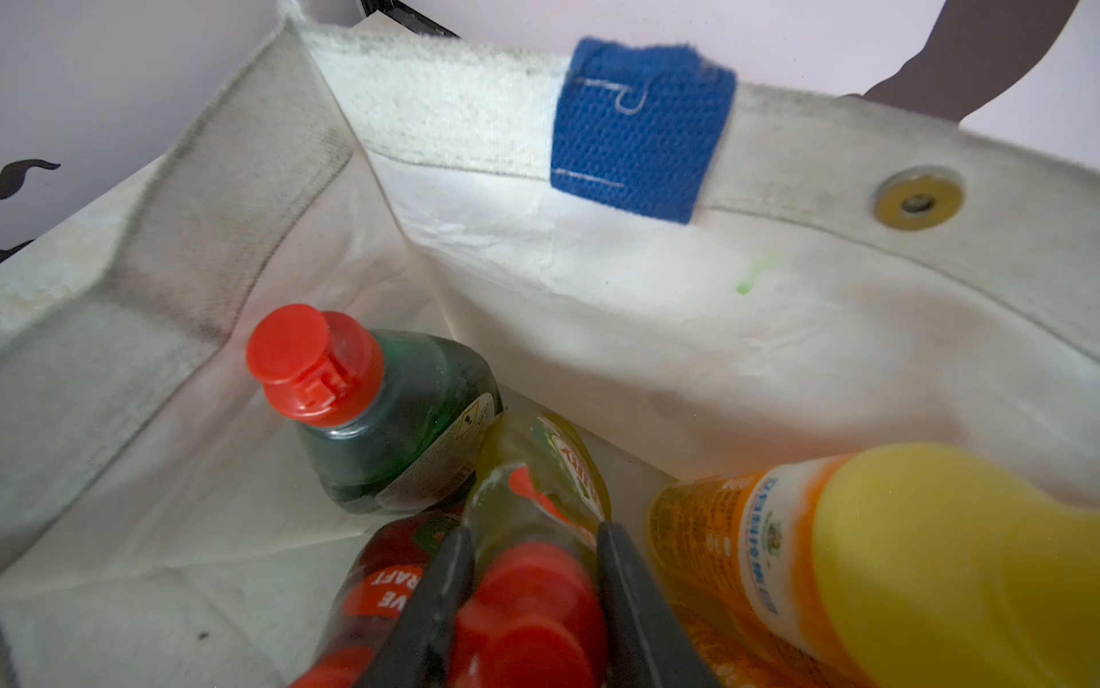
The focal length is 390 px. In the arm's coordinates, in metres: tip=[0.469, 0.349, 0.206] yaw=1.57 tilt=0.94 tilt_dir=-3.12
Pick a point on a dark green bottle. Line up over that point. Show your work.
Dark green bottle: at (405, 429)
Spot straight below the gripper: (538, 550)
Gap right in the picture: about -0.047 m
Gap up in the picture: about 0.034 m
Picture right, in the arm's axes = (cos(yaw), sin(yaw)) = (cos(1.57), sin(1.57)) = (0.001, 1.000)
Picture up, in the arm's axes = (-sin(yaw), cos(yaw)) = (-1.000, 0.001)
Move = gap right * picture right + gap up * picture up = -0.047 * (0.001, 1.000) + 0.034 * (-1.000, 0.001) = (-0.034, -0.047) m
Goal = tip + move = (0.469, 0.349) + (-0.034, -0.047) = (0.435, 0.302) m
Length of the move = sqrt((-0.034)^2 + (-0.047)^2) = 0.058 m
Already lined up (within 0.02 m)? 0.058 >= 0.02, so no
